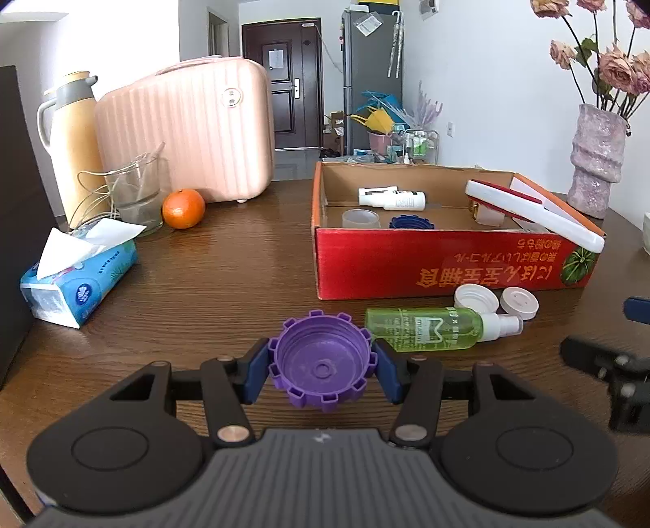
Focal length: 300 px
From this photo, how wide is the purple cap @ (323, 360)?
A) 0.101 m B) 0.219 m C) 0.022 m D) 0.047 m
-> D
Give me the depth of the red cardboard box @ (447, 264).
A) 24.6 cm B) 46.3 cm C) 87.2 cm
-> A
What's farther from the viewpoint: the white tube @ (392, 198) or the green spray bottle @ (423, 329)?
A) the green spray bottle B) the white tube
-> B
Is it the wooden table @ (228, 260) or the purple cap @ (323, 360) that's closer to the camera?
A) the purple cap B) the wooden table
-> A
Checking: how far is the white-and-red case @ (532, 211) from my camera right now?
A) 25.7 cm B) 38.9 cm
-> A
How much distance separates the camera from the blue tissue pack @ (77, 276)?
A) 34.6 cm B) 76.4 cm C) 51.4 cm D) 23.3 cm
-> D
